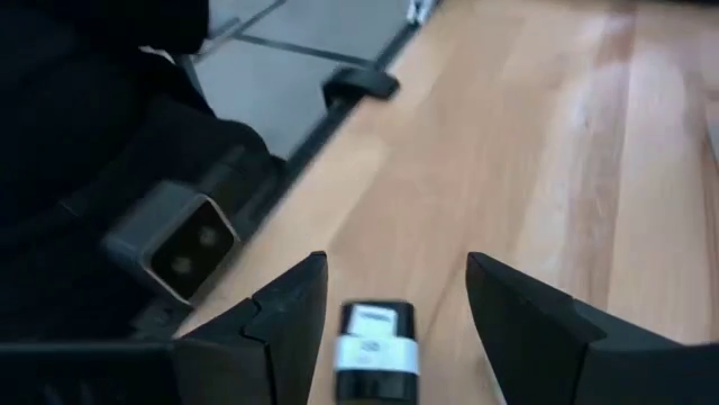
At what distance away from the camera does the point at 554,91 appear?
0.939ft

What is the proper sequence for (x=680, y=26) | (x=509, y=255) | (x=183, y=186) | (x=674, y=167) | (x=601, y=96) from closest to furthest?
(x=183, y=186)
(x=509, y=255)
(x=674, y=167)
(x=601, y=96)
(x=680, y=26)

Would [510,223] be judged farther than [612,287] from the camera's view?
Yes

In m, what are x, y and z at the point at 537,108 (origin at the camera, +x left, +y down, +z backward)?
(-0.134, -0.073, -0.274)

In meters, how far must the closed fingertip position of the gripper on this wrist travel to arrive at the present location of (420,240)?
0.10

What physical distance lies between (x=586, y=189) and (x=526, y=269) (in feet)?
0.24

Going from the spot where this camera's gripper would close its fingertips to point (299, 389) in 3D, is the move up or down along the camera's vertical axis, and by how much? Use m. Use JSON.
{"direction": "down", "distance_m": 0.021}

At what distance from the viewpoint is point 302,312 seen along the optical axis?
0.08 metres

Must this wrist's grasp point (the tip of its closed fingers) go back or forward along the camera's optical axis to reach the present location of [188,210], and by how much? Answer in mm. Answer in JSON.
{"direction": "forward", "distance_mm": 55}

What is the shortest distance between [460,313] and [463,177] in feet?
0.30

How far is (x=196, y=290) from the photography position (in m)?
0.18

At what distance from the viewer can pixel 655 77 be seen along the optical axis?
288 mm

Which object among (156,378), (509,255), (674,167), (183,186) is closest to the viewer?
(156,378)

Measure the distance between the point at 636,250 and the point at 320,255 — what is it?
182 mm

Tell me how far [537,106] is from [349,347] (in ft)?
0.77

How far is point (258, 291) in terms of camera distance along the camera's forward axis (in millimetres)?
78

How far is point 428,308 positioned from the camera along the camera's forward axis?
0.18 metres

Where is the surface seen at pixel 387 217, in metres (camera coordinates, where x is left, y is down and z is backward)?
(-0.016, 0.008, -0.219)

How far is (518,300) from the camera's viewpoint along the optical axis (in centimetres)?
7.4

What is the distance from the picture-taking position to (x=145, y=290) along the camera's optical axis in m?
0.20

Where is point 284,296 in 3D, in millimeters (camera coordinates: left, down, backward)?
(16, 19, -75)

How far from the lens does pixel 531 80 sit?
0.30m

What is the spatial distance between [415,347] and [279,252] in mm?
101

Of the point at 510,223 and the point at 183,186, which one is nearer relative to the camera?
the point at 183,186

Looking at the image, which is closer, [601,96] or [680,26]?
[601,96]

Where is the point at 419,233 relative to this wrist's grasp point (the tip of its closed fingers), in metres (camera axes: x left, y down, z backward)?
(-0.023, -0.002, -0.101)
